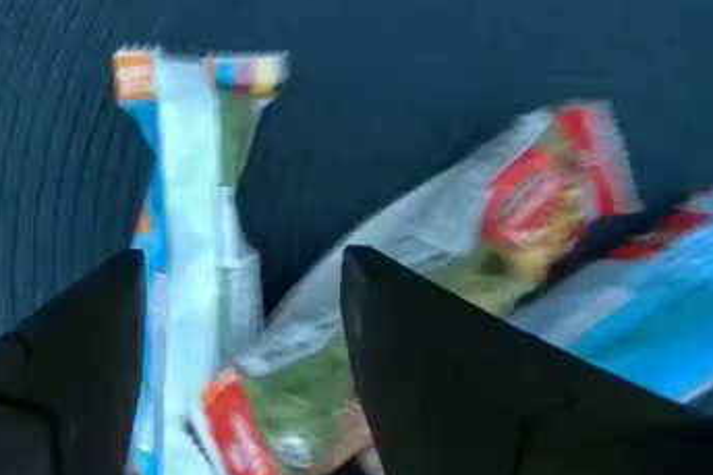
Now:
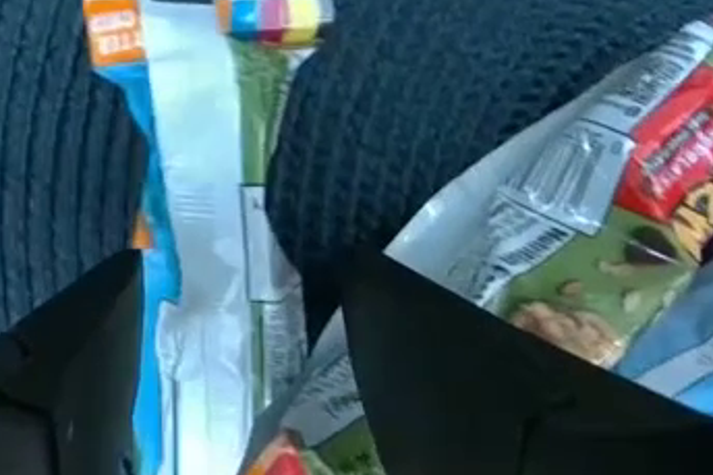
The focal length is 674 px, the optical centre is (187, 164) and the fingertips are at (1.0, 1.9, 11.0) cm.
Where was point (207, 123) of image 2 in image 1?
[196, 143]
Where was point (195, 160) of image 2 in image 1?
[186, 168]
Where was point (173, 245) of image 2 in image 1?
[165, 228]
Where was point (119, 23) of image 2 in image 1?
[137, 74]
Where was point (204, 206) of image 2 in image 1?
[190, 199]
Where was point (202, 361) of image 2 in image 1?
[179, 318]
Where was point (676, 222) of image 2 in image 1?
[524, 249]
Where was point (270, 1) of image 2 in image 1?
[243, 65]
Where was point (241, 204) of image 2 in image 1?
[217, 198]
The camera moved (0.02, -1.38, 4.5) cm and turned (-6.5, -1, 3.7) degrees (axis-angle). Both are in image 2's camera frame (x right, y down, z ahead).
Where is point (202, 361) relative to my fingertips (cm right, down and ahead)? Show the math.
In image 1: (179, 318)
Lens distortion: small
With the camera's turn undone = (179, 318) rotated by (6.5, 1, -3.7) degrees = (198, 239)
Shift in y = 239 - 361 = -122 px
Pixels from centre = 239 - 164 = 75 px
Depth = (focal length * move down - pixels from centre * move ahead) / shift = (674 * (-1.38) - 75 * 4.5) / (-122) = (-930.12 - 337.5) / (-122) = -1267.62 / (-122) = 10.4 cm
Right of the camera = (x - centre x) * depth / focal length = (202 - 187) * 10.4 / 674 = 0.2 cm
Down from the camera = (y - centre y) * depth / focal length = (361 - 164) * 10.4 / 674 = 3.0 cm
From the fingertips = (right, down, depth) - fingertips = (0.2, 3.0, 10.4) - (1.0, 1.9, 11.0) = (-0.8, 1.1, -0.6) cm
Between the fingers? yes
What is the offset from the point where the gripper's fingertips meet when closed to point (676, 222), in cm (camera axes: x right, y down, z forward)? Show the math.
In image 1: (524, 249)
Lens distortion: small
With the camera's turn undone = (524, 249) rotated by (6.5, 1, -3.7) degrees = (539, 150)
Shift in x = 539 - 676 = -137 px
Pixels from centre = 539 - 187 = 352 px
Depth = (focal length * move right - pixels from centre * move ahead) / shift = (674 * 0.02 - 352 * 4.5) / (-137) = (13.48 - 1584) / (-137) = -1570.52 / (-137) = 11.5 cm
Right of the camera: about 8.5 cm
Down from the camera: about 1.0 cm
From the fingertips = (right, down, depth) - fingertips = (8.5, 1.0, 11.5) - (1.0, 1.9, 11.0) = (7.5, -0.9, 0.5) cm
Between the fingers? no
